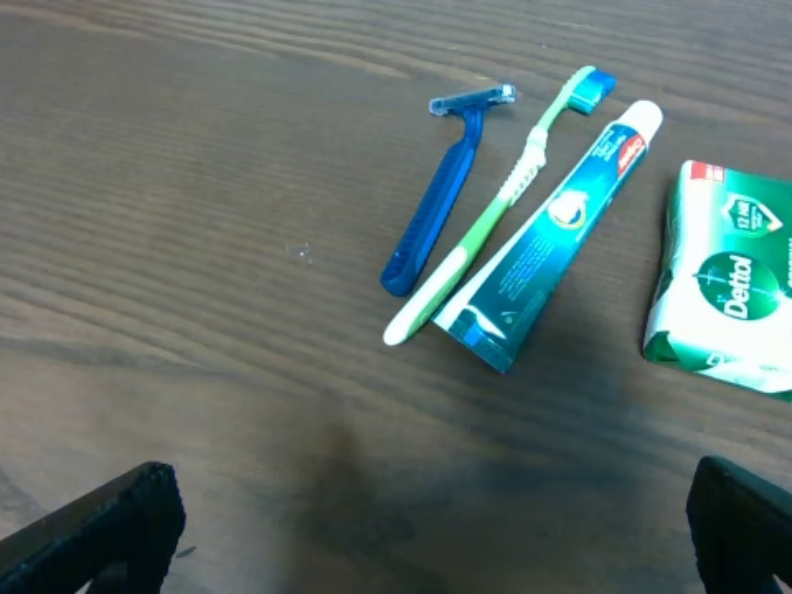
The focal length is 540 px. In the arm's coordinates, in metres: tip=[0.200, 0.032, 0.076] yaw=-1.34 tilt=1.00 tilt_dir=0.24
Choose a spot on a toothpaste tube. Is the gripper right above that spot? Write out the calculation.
Toothpaste tube: pixel (489, 314)
Going straight down, the gripper lands at: (417, 548)
Offset right in the picture ≈ 0.025 m
Offset up in the picture ≈ 0.077 m
Picture right, in the arm's axes = (cos(yaw), sin(yaw)) = (cos(-1.34), sin(-1.34)) = (0.229, -0.973)
Picture up, in the arm's axes = (-sin(yaw), cos(yaw)) = (0.973, 0.229)
Move = offset right × picture right + offset up × picture up = 0.025 × (0.229, -0.973) + 0.077 × (0.973, 0.229) = (0.081, -0.007) m
Target = tip + move = (0.200, 0.032) + (0.081, -0.007) = (0.281, 0.025) m
Distance to move = √(0.081² + (-0.007)²) = 0.081 m
Lined up (within 0.02 m)? 0.081 ≥ 0.02, so no
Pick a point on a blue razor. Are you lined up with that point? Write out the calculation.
Blue razor: pixel (467, 104)
Going straight down, the gripper lands at: (417, 548)
Offset right in the picture ≈ 0.022 m
Offset up in the picture ≈ 0.203 m
Picture right, in the arm's axes = (cos(yaw), sin(yaw)) = (cos(-1.34), sin(-1.34)) = (0.229, -0.973)
Picture up, in the arm's axes = (-sin(yaw), cos(yaw)) = (0.973, 0.229)
Move = offset right × picture right + offset up × picture up = 0.022 × (0.229, -0.973) + 0.203 × (0.973, 0.229) = (0.203, 0.025) m
Target = tip + move = (0.200, 0.032) + (0.203, 0.025) = (0.403, 0.057) m
Distance to move = √(0.203² + 0.025²) = 0.205 m
Lined up (within 0.02 m)? 0.205 ≥ 0.02, so no
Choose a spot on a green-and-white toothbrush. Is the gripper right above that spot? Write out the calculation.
Green-and-white toothbrush: pixel (588, 88)
Going straight down, the gripper lands at: (417, 548)
Offset right in the picture ≈ 0.082 m
Offset up in the picture ≈ 0.209 m
Picture right, in the arm's axes = (cos(yaw), sin(yaw)) = (cos(-1.34), sin(-1.34)) = (0.229, -0.973)
Picture up, in the arm's axes = (-sin(yaw), cos(yaw)) = (0.973, 0.229)
Move = offset right × picture right + offset up × picture up = 0.082 × (0.229, -0.973) + 0.209 × (0.973, 0.229) = (0.222, -0.032) m
Target = tip + move = (0.200, 0.032) + (0.222, -0.032) = (0.422, 0.000) m
Distance to move = √(0.222² + (-0.032)²) = 0.224 m
Lined up (within 0.02 m)? 0.224 ≥ 0.02, so no
